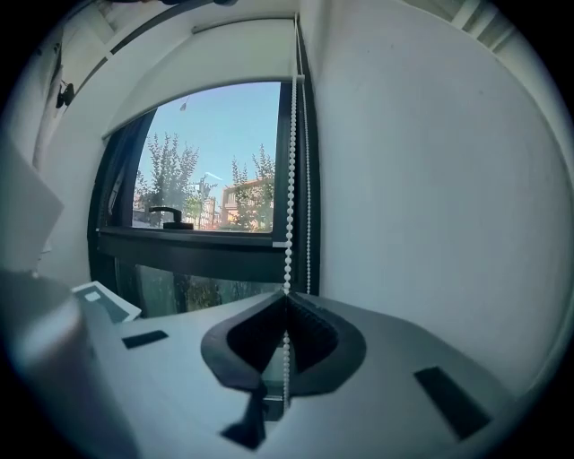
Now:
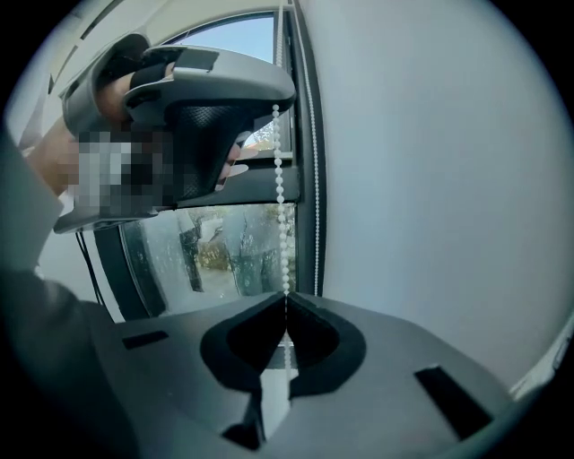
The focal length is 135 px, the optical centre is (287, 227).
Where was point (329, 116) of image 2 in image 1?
[327, 221]
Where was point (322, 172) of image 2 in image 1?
[316, 271]
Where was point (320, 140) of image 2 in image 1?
[317, 239]
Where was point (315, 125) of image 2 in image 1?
[313, 222]
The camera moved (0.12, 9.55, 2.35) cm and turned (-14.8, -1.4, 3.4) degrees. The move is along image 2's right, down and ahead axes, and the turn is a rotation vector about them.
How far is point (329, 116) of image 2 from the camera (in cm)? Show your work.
Same point in image 1: (327, 221)
Lens distortion: too large to triangulate
Depth by eye ≈ 15.4 cm
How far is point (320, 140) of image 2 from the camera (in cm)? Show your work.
Same point in image 1: (317, 239)
Lens distortion: too large to triangulate
Depth by eye ≈ 18.5 cm
